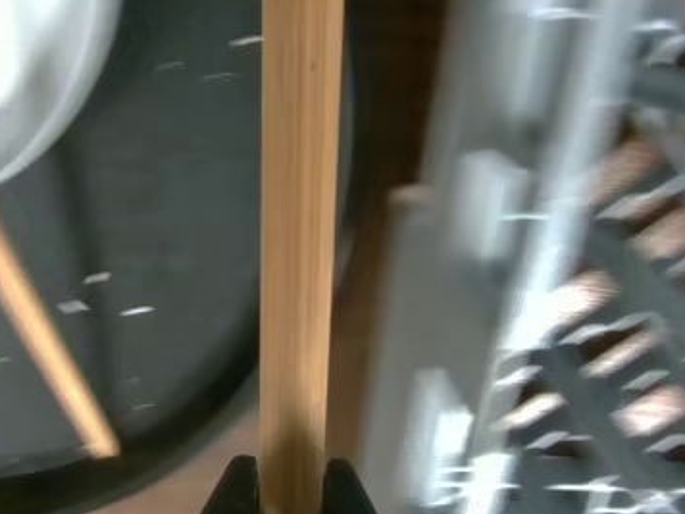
The distance between the lens and the spot at x=430, y=320 is 21.0 centimeters.
The distance between the lens and the spot at x=655, y=10 is 20.9 centimeters.
The distance between the lens and the spot at x=241, y=505 is 7.5 centimeters.
